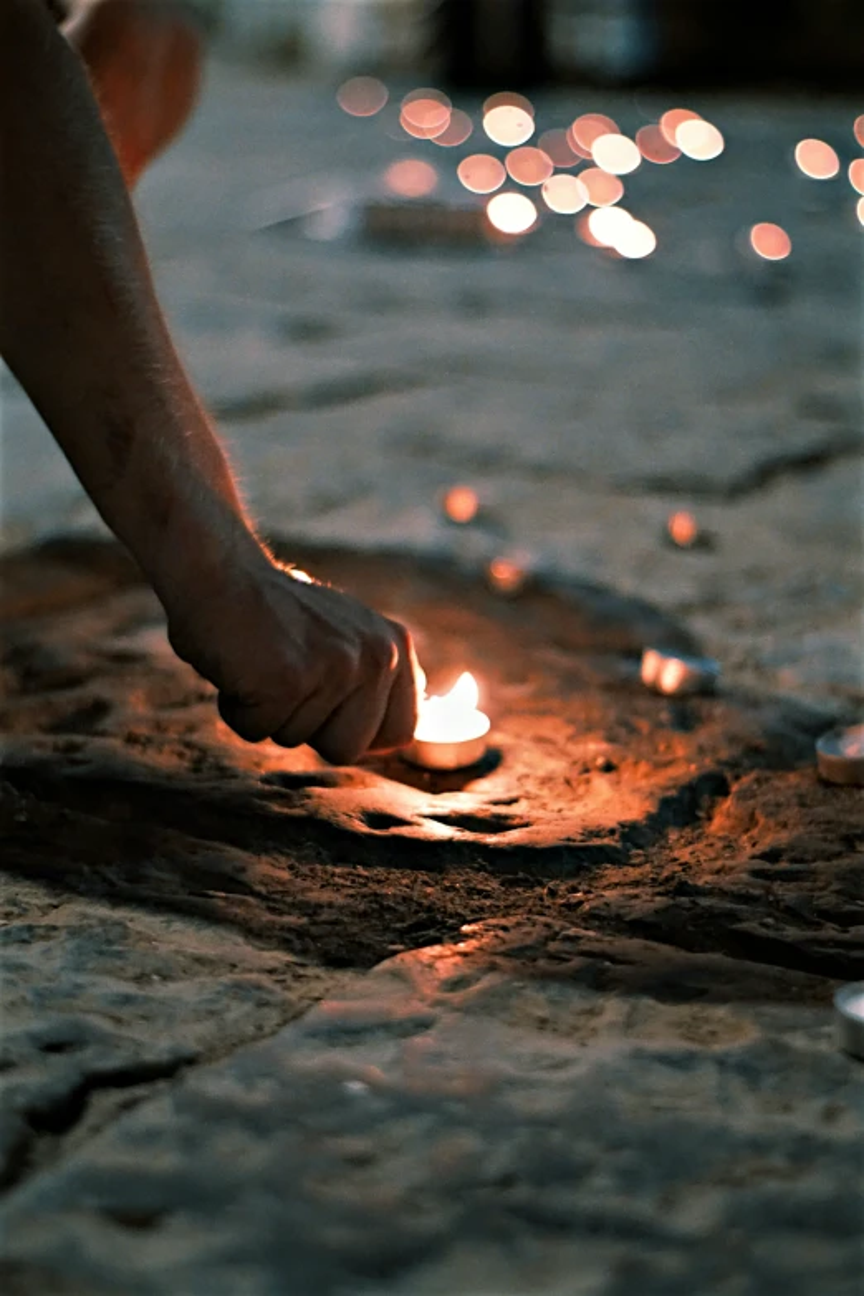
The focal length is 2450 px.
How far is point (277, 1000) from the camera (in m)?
0.894
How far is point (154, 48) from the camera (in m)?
1.395
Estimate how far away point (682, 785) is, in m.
1.085
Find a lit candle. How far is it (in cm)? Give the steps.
Location: (451, 729)
Endpoints: (431, 768), (475, 681)
Size in pixels = √((475 − 431)² + (768 − 681)²) = 97 px
Physical size ≈ 4.4 cm
Depth = focal length × physical size / size in pixels = 2450 × 4.4 / 97 = 111.1 cm
